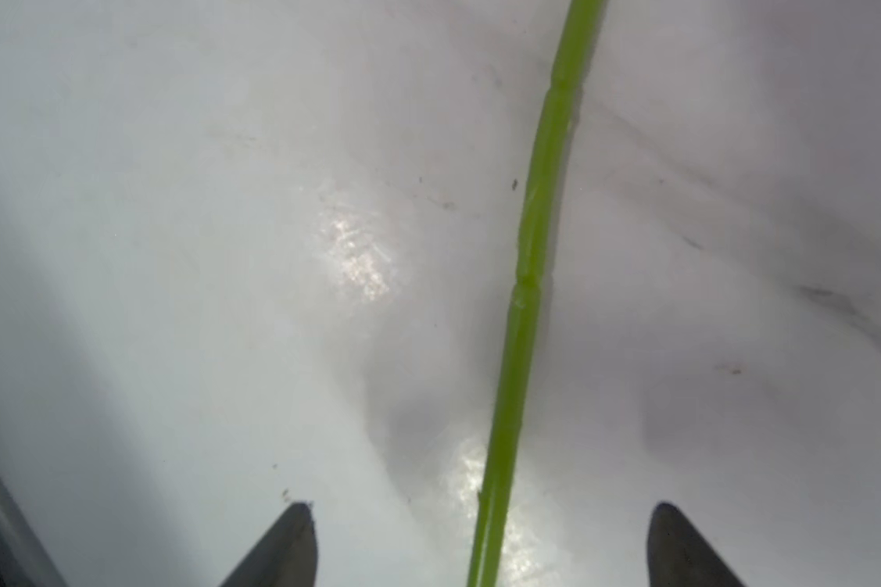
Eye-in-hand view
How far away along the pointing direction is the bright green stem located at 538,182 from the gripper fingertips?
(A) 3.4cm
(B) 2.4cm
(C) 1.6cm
A
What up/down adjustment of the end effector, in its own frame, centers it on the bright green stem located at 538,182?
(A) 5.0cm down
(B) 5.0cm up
B
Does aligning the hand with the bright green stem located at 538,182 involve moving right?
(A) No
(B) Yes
B
